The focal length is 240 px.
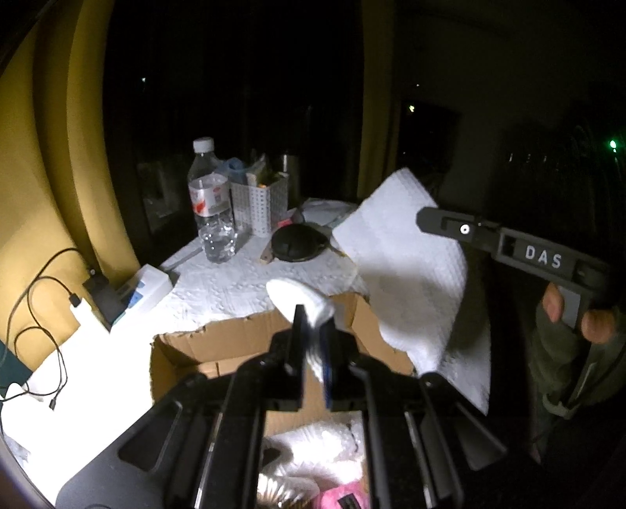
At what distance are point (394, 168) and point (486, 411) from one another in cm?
93.4

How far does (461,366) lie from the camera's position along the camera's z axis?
0.891 ft

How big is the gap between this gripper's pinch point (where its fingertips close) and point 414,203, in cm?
11.0

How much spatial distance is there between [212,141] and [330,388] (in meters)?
0.362

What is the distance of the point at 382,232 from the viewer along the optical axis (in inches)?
7.53

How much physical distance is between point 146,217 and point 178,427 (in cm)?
45.6

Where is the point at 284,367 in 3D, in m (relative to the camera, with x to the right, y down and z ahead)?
(-0.009, 0.041, 0.078)

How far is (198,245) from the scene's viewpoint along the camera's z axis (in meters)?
0.458

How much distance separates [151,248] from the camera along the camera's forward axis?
0.409m

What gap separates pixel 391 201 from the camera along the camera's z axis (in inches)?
7.02

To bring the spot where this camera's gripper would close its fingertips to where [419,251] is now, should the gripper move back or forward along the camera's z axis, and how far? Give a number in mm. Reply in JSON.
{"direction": "forward", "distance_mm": 40}

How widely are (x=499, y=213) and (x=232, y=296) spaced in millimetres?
2189

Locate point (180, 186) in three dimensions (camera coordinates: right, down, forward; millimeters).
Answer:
(-330, -167, 524)

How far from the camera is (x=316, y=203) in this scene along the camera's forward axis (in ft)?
1.865

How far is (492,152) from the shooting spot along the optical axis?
1.520 m

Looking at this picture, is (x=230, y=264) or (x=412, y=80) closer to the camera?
(x=230, y=264)

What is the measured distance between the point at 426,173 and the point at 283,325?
4.179 ft

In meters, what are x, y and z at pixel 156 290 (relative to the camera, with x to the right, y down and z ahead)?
(-0.249, 0.061, 0.324)

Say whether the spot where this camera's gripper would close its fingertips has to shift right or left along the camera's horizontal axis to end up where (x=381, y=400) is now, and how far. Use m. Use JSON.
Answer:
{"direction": "right", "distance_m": 0.021}

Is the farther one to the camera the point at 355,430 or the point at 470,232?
the point at 355,430

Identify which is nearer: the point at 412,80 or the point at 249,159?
the point at 249,159

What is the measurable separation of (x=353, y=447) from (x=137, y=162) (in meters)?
0.542

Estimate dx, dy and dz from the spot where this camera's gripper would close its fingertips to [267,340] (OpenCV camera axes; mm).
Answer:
(-54, 73, 149)

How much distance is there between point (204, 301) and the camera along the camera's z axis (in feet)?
1.138

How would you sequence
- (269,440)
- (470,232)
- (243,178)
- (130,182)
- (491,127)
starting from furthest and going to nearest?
(491,127) → (243,178) → (130,182) → (269,440) → (470,232)

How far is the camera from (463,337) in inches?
12.32

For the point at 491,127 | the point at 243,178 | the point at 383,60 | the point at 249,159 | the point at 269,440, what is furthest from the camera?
the point at 491,127
